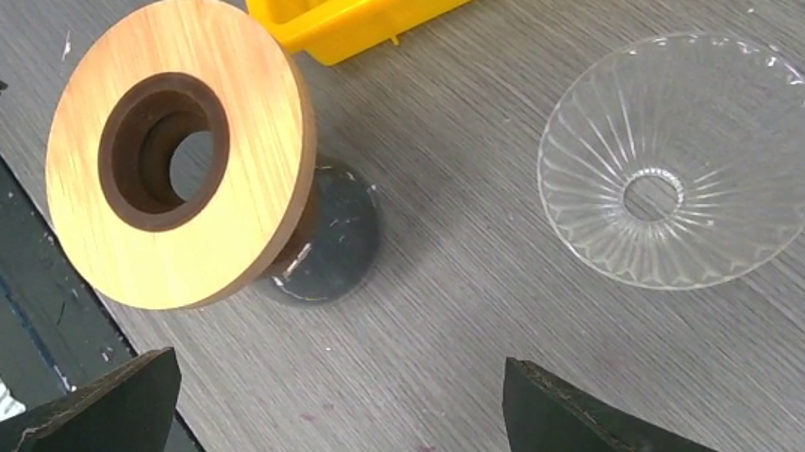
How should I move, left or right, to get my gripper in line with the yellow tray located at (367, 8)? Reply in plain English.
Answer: Relative to my fingers, the yellow tray located at (367, 8) is on my right.
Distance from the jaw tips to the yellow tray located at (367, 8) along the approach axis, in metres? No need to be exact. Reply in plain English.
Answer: The forward distance from the fingertips along the gripper's axis to the yellow tray located at (367, 8) is 0.21 metres.
